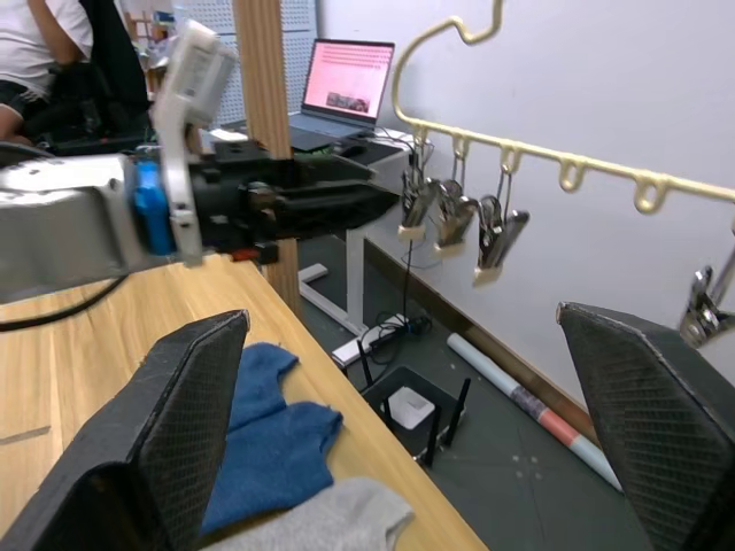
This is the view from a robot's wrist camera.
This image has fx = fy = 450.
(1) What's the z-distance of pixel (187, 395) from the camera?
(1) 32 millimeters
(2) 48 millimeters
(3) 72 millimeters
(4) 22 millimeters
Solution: 3
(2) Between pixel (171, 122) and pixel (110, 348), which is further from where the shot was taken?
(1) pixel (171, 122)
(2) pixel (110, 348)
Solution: 2
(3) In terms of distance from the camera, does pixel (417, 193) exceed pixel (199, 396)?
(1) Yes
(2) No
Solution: 1
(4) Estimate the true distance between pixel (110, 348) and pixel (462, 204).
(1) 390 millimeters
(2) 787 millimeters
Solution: 1
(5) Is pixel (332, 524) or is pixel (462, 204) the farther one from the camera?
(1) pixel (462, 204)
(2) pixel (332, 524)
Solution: 2
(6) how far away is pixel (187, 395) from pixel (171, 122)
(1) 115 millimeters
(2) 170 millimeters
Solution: 2
